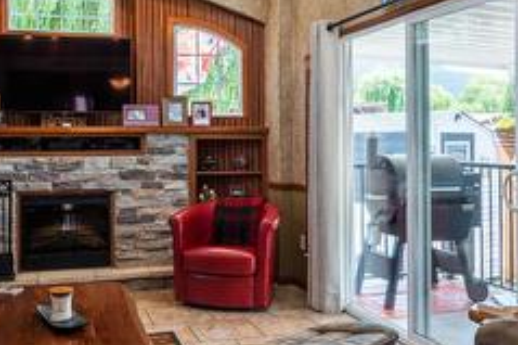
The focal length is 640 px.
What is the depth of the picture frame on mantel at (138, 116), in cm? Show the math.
Endpoints: (121, 115), (160, 115)
Physical size ≈ 35.2 cm
Size in pixels = 160 − 121 = 39 px
Depth = focal length × physical size / size in pixels = 640 × 35.2 / 39 = 577.6 cm
